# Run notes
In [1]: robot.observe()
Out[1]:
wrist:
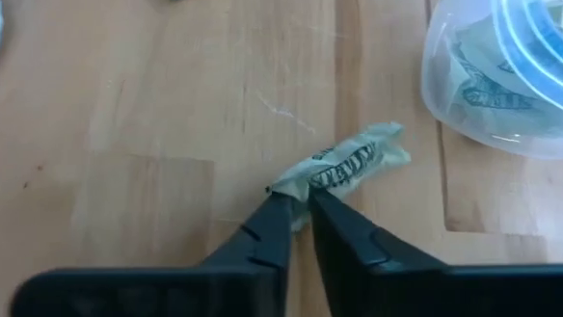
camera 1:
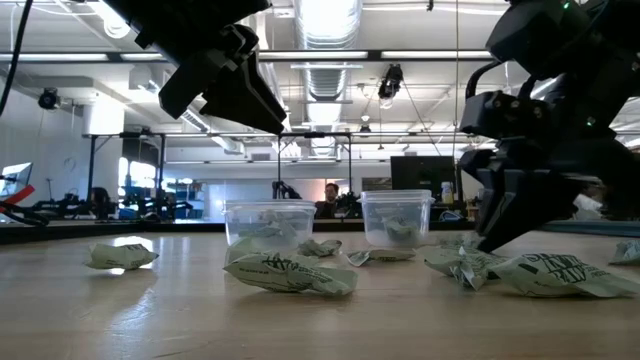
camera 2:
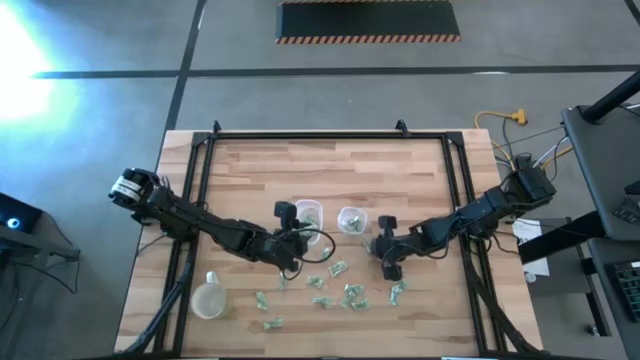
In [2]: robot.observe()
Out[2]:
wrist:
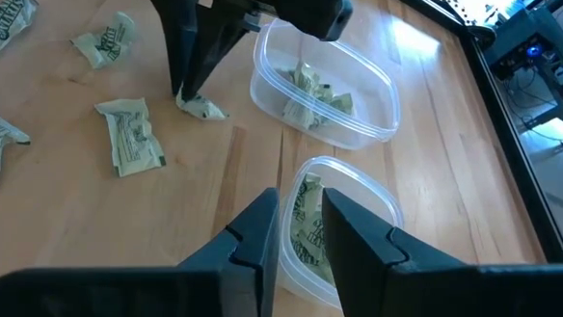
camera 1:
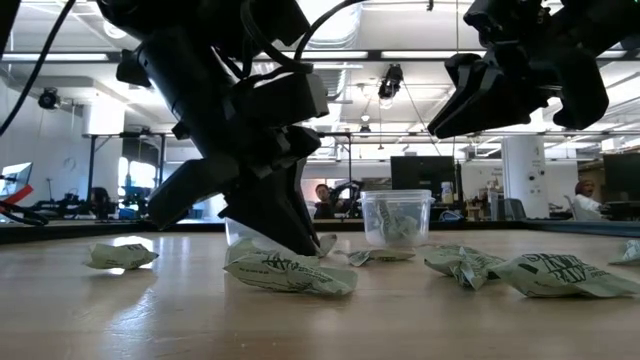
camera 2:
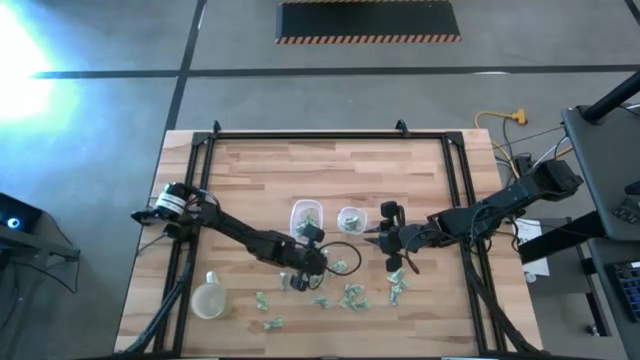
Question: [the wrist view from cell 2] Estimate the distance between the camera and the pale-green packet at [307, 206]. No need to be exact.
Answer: Maybe 20 cm.

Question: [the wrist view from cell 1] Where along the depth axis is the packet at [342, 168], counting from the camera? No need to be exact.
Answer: Roughly 11 cm from the viewpoint.

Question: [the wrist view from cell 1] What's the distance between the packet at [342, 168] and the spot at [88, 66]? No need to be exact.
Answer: The distance is about 10 cm.

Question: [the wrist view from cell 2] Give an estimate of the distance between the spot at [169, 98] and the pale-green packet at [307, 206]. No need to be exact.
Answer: Estimated: 13 cm.

